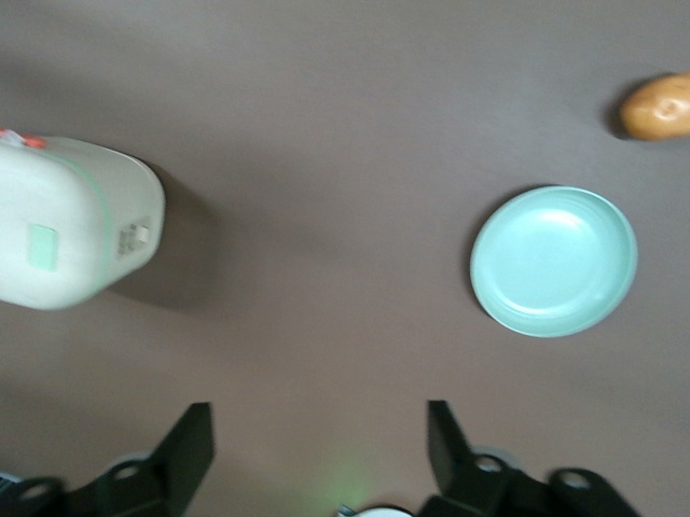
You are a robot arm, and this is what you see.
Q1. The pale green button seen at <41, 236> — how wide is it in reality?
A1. 0.026 metres

